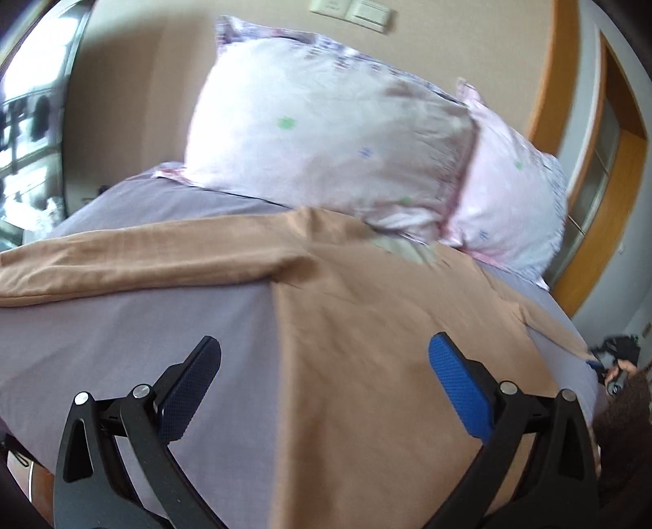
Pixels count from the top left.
> What's the depth of point (473, 261) in this frame? Answer in a sentence.
From the lens, point (473, 261) is about 17.3 inches away.
> What depth would a depth sensor at the camera report for point (144, 127)? Answer in a sentence.
Point (144, 127) lies at roughly 17.1 inches from the camera.
> Find the distance between point (454, 169) and the camera. Answer in a sentence.
The camera is separated from point (454, 169) by 16.7 inches.
> Which of these is closer to the viewer: point (361, 317) or point (178, 320)? Answer in a sentence.
From the camera's viewpoint, the closer of point (361, 317) and point (178, 320) is point (178, 320).
> Along the viewing direction, how far away is point (359, 395)? Answer in a sentence.
The camera sees point (359, 395) at a depth of 6.4 inches.
> quick q: point (328, 142) under 5.9 inches from the cam? (yes/no)
no
> How far would I have to move to get from point (328, 142) to point (454, 169) in a straight line? Tell me briefly.
Straight-line distance, point (328, 142) to point (454, 169): 10.3 inches.
